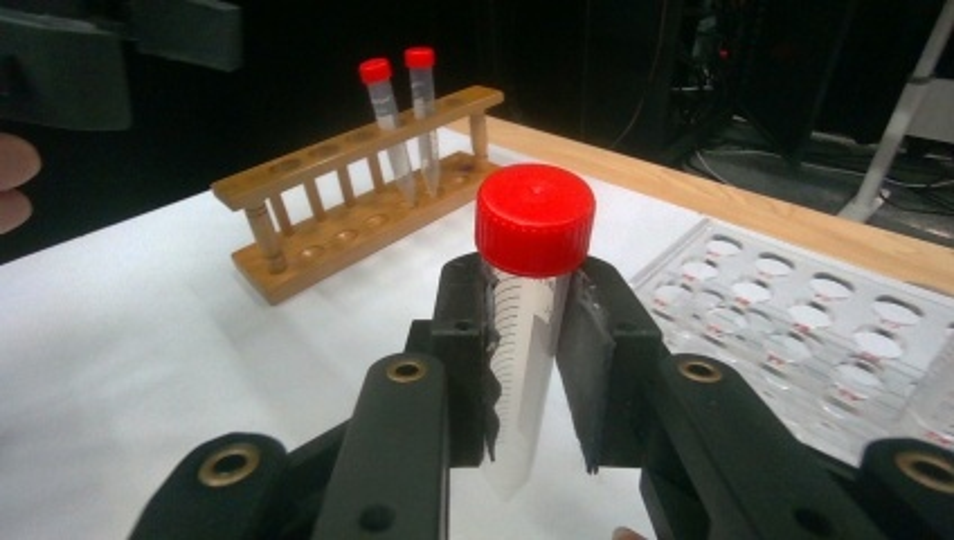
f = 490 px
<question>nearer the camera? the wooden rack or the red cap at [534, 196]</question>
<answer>The red cap.</answer>
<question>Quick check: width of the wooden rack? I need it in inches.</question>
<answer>3.5 in.</answer>
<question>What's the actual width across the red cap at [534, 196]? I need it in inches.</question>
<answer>0.7 in.</answer>
